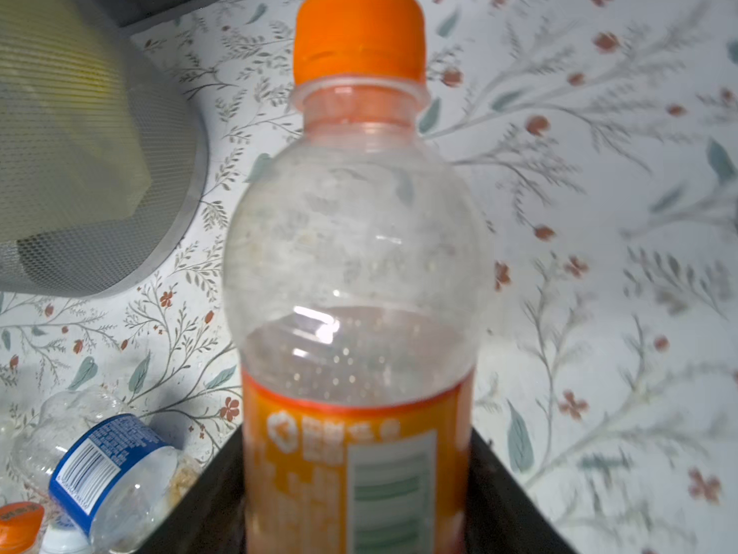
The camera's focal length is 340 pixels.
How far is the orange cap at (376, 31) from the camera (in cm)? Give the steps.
Real size ≈ 2.9 cm
Opposite edges: (295, 33), (424, 31)
Size in the image = sqrt((424 - 295)^2 + (33 - 31)^2) = 129 px
Depth = focal length * real size / size in the image = 340 * 2.9 / 129 = 7.6 cm
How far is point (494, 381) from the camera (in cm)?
20.5
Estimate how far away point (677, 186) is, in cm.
20.4
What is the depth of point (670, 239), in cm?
19.8
